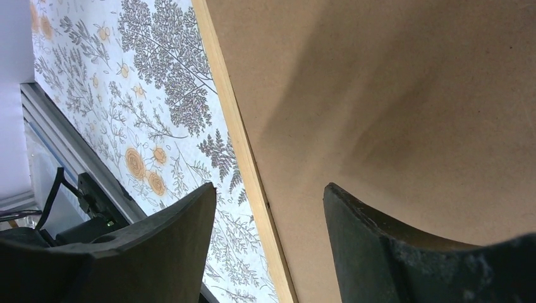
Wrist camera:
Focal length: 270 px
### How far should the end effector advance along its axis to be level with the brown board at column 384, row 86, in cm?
The brown board at column 384, row 86: 3.2 centimeters.

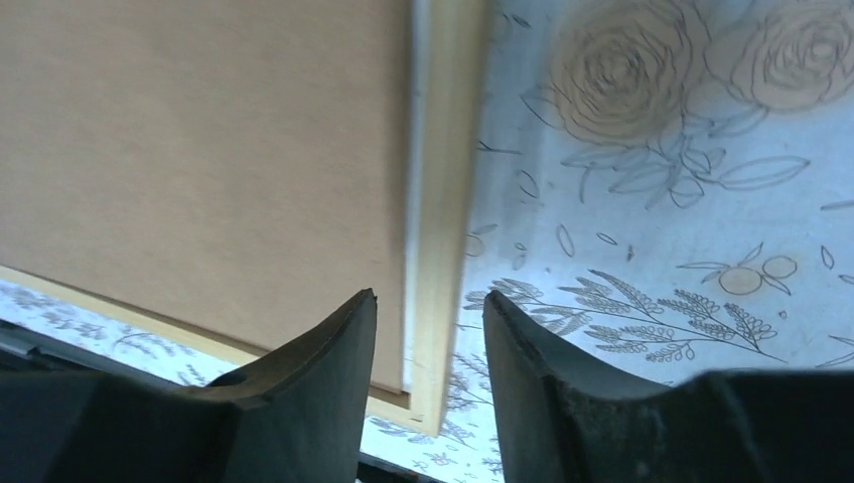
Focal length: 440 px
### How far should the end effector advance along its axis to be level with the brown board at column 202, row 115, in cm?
The brown board at column 202, row 115: 7.5 centimeters.

